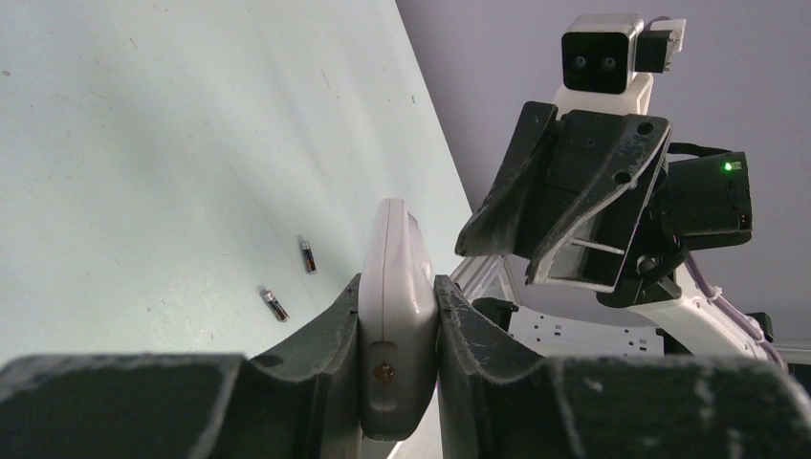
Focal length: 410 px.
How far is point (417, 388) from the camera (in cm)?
10.6
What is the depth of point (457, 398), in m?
0.079
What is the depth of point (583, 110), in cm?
26.1
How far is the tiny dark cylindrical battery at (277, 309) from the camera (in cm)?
48.6
